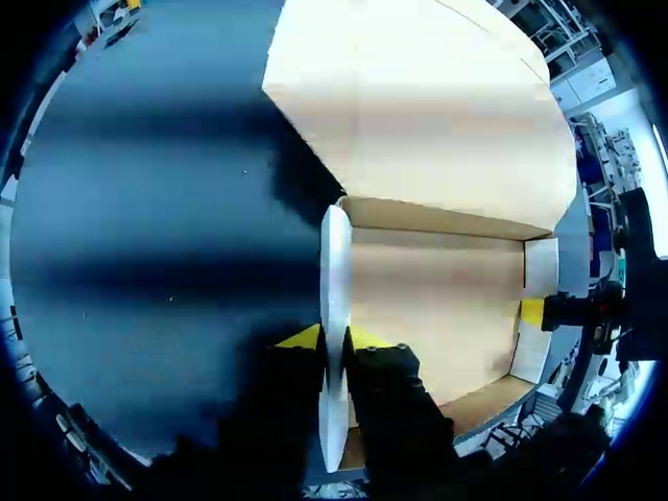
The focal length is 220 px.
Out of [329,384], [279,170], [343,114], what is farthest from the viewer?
[279,170]

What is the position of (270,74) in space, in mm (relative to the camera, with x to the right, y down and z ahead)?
(-24, -63, 60)

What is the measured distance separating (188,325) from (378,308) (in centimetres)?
10.9

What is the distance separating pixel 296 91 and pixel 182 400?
0.588 feet

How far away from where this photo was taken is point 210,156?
0.106 m

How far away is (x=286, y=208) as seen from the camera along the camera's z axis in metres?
0.114

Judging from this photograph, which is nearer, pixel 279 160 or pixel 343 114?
pixel 343 114

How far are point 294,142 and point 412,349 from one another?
145mm

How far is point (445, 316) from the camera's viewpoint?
0.129 metres

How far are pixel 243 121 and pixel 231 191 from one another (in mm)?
47

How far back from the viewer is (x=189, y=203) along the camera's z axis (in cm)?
10.2

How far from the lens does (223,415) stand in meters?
0.094

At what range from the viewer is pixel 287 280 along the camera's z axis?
0.111m

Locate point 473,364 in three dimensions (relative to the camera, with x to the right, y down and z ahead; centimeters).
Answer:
(11.0, 9.6, 13.2)

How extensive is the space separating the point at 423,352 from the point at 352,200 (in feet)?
0.353

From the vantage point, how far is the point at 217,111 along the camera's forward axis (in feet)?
0.355

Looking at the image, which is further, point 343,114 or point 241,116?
point 241,116

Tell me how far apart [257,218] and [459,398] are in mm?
201

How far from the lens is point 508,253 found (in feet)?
0.487

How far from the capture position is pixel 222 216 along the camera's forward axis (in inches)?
4.17

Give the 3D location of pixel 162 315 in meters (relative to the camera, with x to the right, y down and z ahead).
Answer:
(-0.100, 0.041, 0.093)

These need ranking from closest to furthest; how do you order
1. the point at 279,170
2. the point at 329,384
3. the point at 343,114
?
the point at 343,114
the point at 329,384
the point at 279,170
